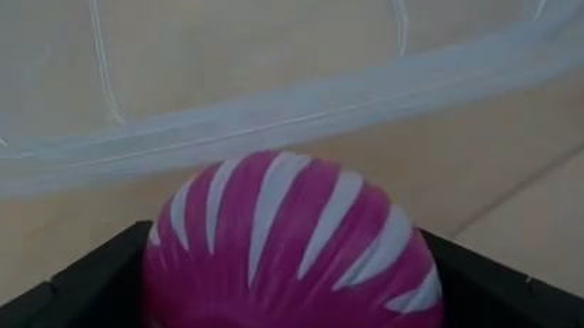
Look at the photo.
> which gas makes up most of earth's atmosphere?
nitrogen
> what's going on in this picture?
a close-up from a gripper camera shows a rounded pink-purple and white striped object between dark fingers, with a clear plastic-looking rim behind it on a tan surface.
> Which has the larger distance to the camera, the point at 340,80 or the purple-white ball seen at 292,284?
The point at 340,80.
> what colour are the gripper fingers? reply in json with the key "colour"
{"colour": "black"}
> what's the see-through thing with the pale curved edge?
it looks like part of a clear plastic container or lid.
